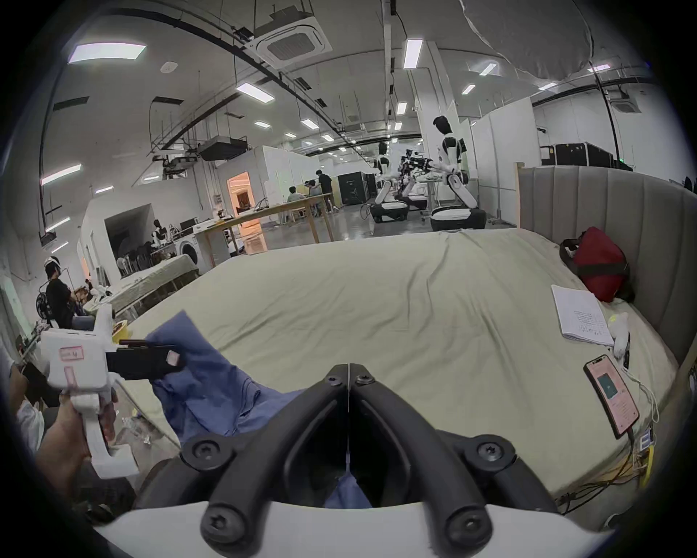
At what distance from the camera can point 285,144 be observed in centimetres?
765.3

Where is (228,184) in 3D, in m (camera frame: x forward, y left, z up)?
(6.623, 4.713, 3.715)

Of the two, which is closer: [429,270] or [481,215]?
[429,270]

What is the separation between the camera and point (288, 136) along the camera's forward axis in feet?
24.385

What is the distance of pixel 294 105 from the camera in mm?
6175

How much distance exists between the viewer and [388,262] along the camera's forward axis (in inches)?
29.63

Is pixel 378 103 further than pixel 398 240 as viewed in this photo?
Yes

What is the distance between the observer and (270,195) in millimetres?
2072

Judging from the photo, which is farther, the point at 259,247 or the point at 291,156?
the point at 291,156

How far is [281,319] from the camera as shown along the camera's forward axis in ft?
1.696

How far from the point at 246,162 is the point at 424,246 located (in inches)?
308.87

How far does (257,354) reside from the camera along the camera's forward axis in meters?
0.398

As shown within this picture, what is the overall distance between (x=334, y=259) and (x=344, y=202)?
7931 mm

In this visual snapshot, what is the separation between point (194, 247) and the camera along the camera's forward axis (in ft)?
7.635

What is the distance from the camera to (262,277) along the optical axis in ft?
2.805

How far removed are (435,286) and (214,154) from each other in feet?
25.678

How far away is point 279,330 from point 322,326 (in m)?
0.109

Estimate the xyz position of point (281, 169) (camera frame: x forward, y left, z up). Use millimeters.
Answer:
(6965, 2590, 4239)

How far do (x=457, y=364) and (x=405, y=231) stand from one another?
2950mm

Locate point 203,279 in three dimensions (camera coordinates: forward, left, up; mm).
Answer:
(1083, 907, -1)

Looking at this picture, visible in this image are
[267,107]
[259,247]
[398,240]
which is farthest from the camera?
[267,107]

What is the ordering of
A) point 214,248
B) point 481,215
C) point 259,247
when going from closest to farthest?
point 481,215
point 214,248
point 259,247

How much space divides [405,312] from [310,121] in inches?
314.64
